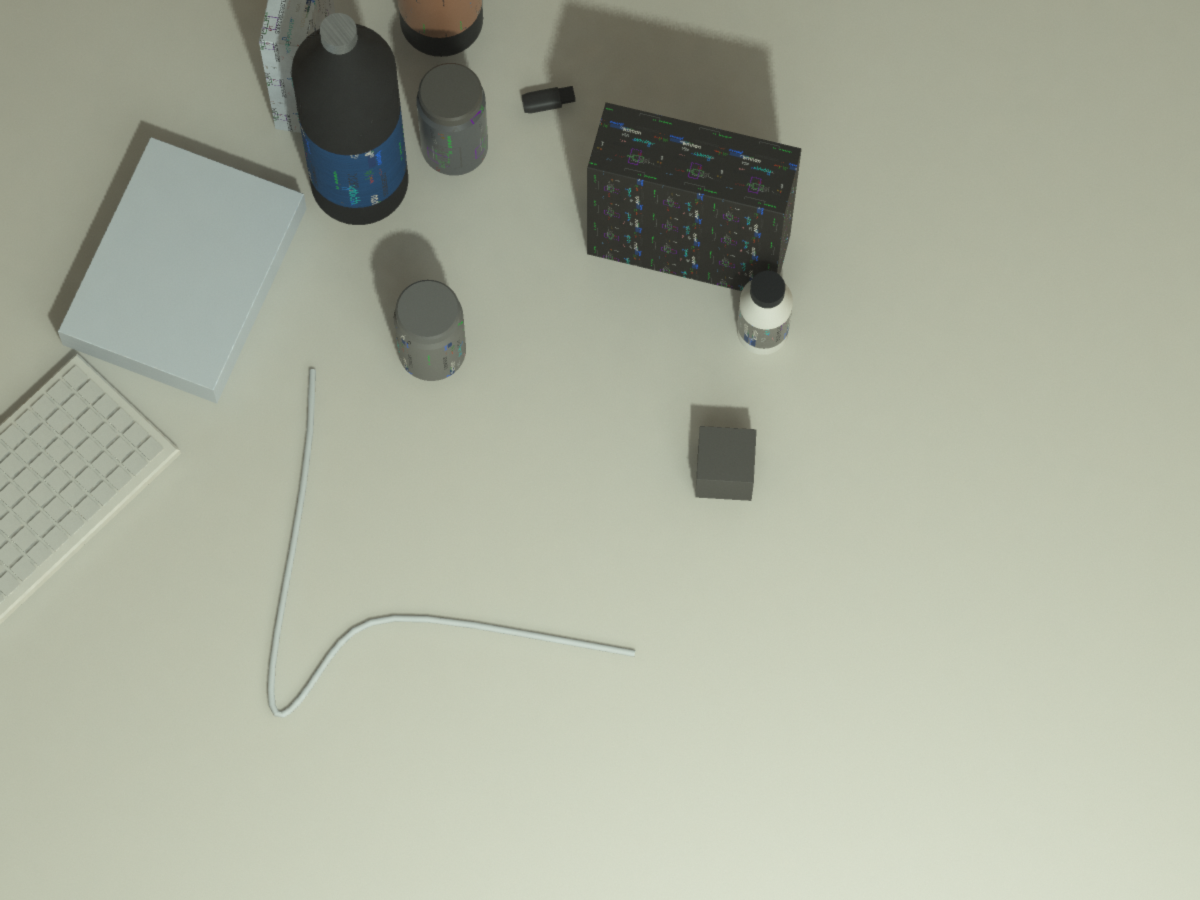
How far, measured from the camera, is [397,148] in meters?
3.32

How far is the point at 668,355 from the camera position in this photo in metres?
3.38

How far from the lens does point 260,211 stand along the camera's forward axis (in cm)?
338.2

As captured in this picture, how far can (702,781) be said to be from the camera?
10.658 feet

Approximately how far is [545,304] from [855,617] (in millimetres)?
394

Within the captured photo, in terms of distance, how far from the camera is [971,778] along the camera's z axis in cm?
325.0

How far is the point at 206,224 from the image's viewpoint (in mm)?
3378

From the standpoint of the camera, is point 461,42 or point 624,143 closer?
point 624,143

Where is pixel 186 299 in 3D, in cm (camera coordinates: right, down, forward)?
(-36.2, -13.2, 335.4)

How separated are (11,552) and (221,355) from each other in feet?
0.82

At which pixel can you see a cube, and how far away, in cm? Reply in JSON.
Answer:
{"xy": [725, 463], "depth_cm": 329.1}

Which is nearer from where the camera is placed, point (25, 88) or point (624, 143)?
point (624, 143)

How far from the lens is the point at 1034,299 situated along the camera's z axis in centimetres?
339.4

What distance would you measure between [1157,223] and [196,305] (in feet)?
2.81

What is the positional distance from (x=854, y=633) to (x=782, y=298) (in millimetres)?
295

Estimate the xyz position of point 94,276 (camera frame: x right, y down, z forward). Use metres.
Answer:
(-0.444, -0.152, 3.361)

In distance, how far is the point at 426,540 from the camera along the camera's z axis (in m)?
3.32
